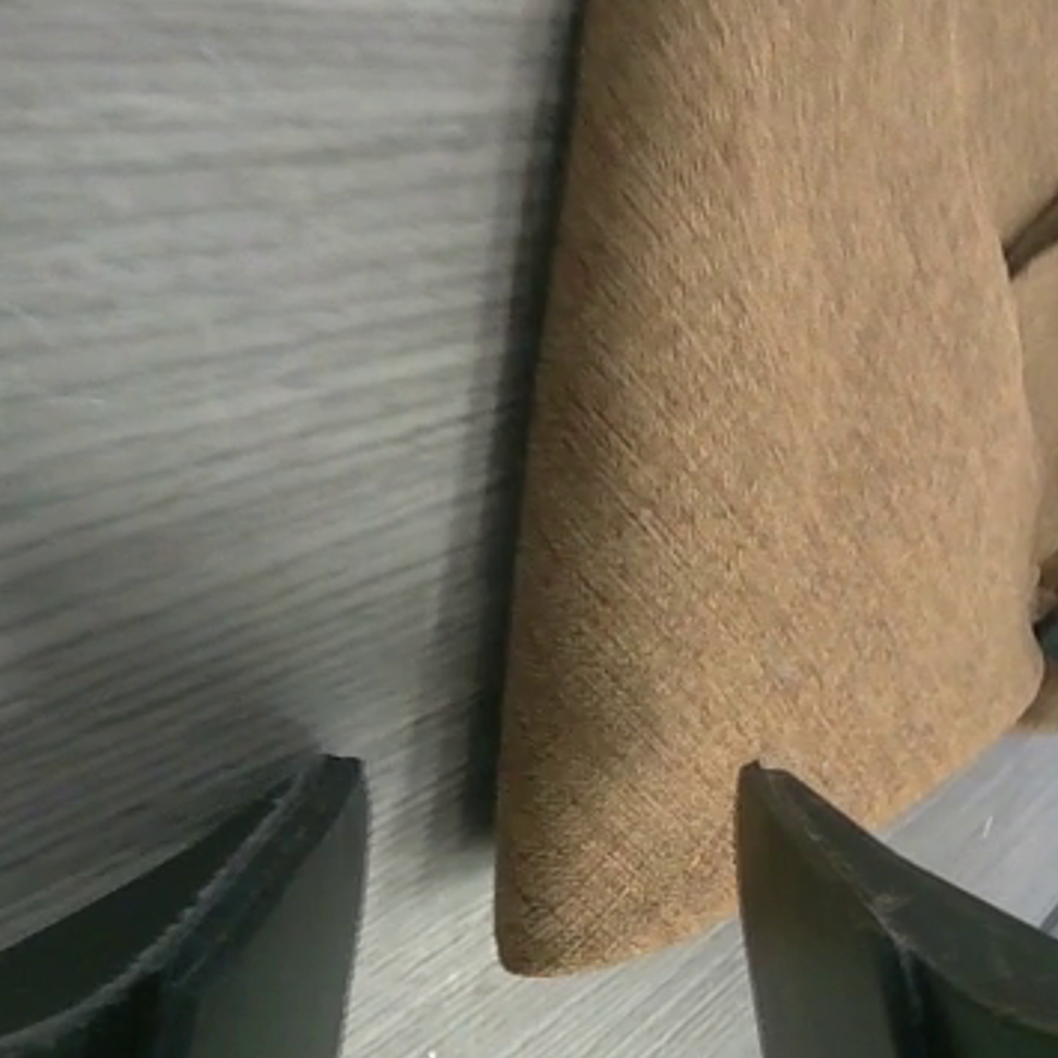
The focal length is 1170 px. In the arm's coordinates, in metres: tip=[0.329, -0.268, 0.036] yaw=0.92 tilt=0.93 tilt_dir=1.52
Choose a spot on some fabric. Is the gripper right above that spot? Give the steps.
Fabric: pixel (916, 183)
Spot straight below the gripper: (427, 732)
Offset right in the picture ~ 0.094 m
Offset up in the picture ~ 0.070 m
Picture right, in the arm's axes = (cos(yaw), sin(yaw)) = (cos(0.92), sin(0.92)) = (0.606, 0.796)
Picture up, in the arm's axes = (-sin(yaw), cos(yaw)) = (-0.796, 0.606)
Move = offset right * picture right + offset up * picture up = 0.094 * (0.606, 0.796) + 0.070 * (-0.796, 0.606) = (0.001, 0.117) m
Goal = tip + move = (0.329, -0.268) + (0.001, 0.117) = (0.330, -0.151) m
Distance to move = sqrt(0.001**2 + 0.117**2) = 0.117 m
Lined up (within 0.02 m)? 0.117 >= 0.02, so no
